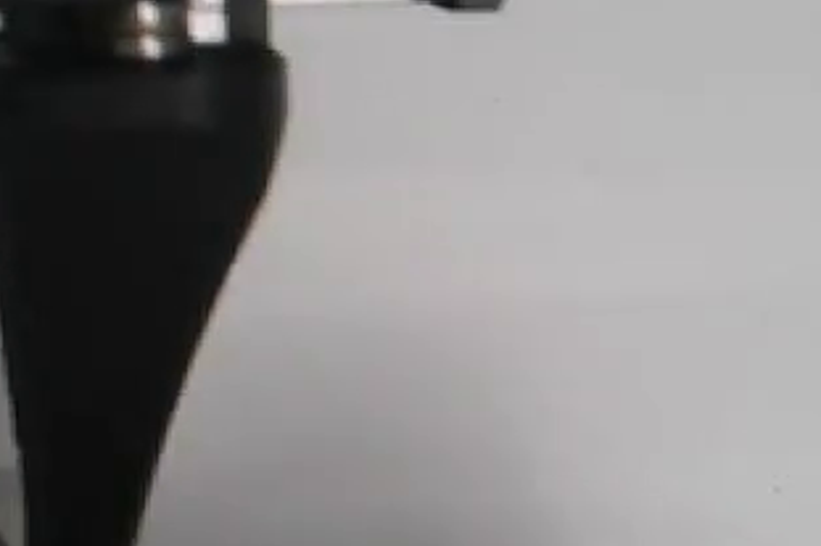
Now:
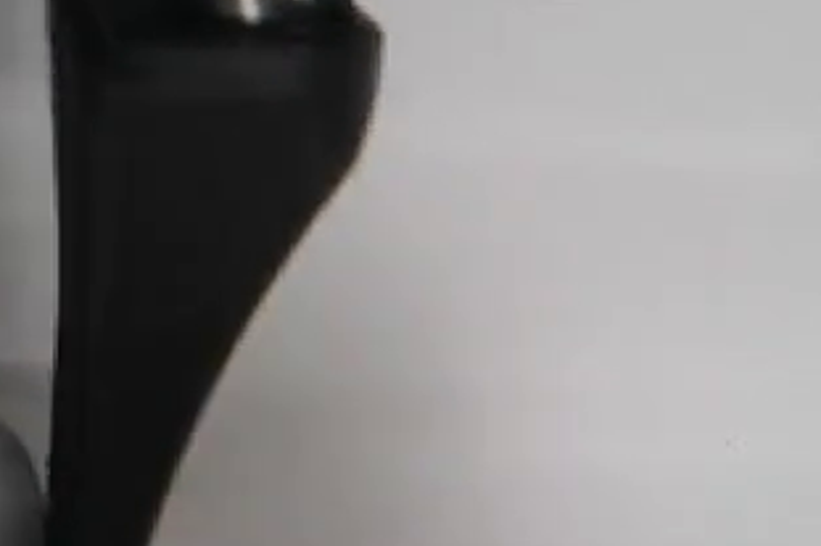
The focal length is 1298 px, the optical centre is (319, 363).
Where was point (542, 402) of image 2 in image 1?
[554, 462]
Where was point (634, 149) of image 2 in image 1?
[626, 200]
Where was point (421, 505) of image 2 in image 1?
out of view
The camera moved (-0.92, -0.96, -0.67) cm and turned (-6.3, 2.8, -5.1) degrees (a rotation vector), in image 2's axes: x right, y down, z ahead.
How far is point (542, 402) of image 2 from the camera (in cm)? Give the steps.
Match in image 1: (554, 462)
Lens distortion: small
Corrected for the turn = (554, 462) rotated by (6.3, -2.8, 5.1) degrees = (485, 336)
Shift in y = 336 - 402 = -66 px
Pixels from centre = 336 - 363 = -27 px
Depth = (focal length * move down - pixels from centre * move ahead) / shift = (1298 * (-0.96) - (-27) * (-0.67)) / (-66) = (-1246.08 - 18.09) / (-66) = -1264.17 / (-66) = 19.2 cm
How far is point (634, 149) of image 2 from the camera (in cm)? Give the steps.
Match in image 1: (626, 200)
Lens distortion: small
Corrected for the turn = (626, 200) rotated by (6.3, -2.8, 5.1) degrees = (585, 81)
Shift in y = 81 - 149 = -68 px
Pixels from centre = 81 - 363 = -282 px
Depth = (focal length * move down - pixels from centre * move ahead) / shift = (1298 * (-0.96) - (-282) * (-0.67)) / (-68) = (-1246.08 - 188.94) / (-68) = -1435.02 / (-68) = 21.1 cm
